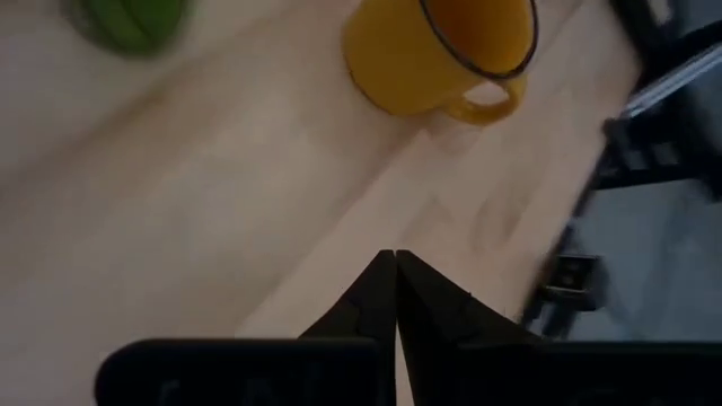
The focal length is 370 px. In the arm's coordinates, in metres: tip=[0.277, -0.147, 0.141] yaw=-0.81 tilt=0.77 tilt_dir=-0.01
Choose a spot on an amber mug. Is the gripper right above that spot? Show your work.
Amber mug: pixel (439, 51)
Where the gripper would land: (244, 272)
Error right in the picture ≈ 0.085 m
Error up in the picture ≈ 0.136 m
Picture right, in the arm's axes = (cos(yaw), sin(yaw)) = (cos(-0.81), sin(-0.81)) = (0.689, -0.724)
Picture up, in the arm's axes = (-sin(yaw), cos(yaw)) = (0.724, 0.689)
Move = error right · picture right + error up · picture up = 0.085 · (0.689, -0.724) + 0.136 · (0.724, 0.689) = (0.157, 0.032) m
Target = tip + move = (0.277, -0.147) + (0.157, 0.032) = (0.434, -0.115) m
Distance to move = √(0.157² + 0.032²) = 0.160 m
Lined up (within 0.02 m)? 0.160 ≥ 0.02, so no
